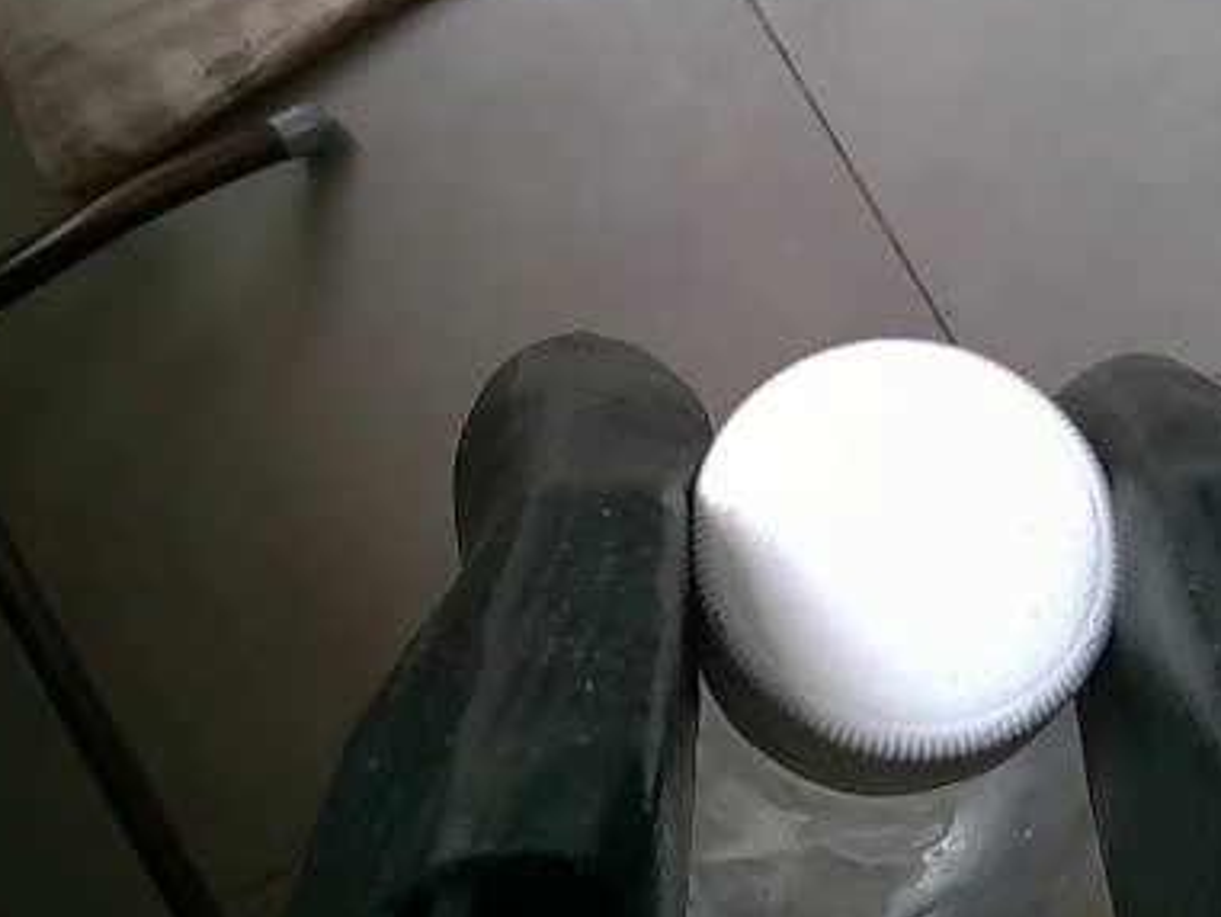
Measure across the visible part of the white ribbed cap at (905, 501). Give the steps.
Actual size ≈ 2.7 cm
Opposite edges: (905, 341), (905, 758)
Size in the image = 758 - 341 = 417 px
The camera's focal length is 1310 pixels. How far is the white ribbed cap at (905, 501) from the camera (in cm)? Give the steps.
Distance = focal length * actual size / size in the image = 1310 * 2.7 / 417 = 8.5 cm
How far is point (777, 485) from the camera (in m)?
0.082
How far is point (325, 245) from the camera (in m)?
0.705
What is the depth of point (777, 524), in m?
0.080
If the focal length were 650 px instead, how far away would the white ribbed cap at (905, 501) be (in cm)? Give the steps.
Distance = focal length * actual size / size in the image = 650 * 2.7 / 417 = 4.2 cm
